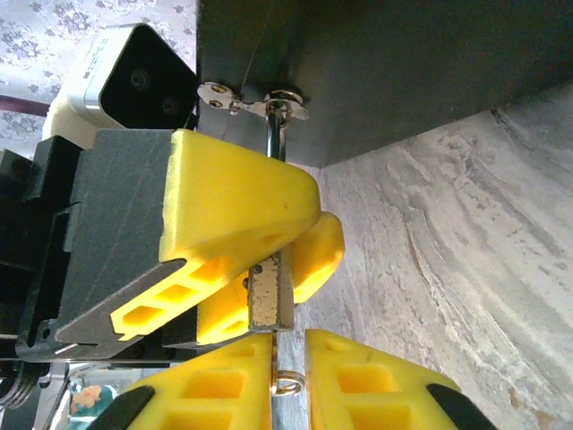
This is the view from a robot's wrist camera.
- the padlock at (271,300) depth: 3.5 inches
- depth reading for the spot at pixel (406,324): 5.3 inches
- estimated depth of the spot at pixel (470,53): 3.0 inches
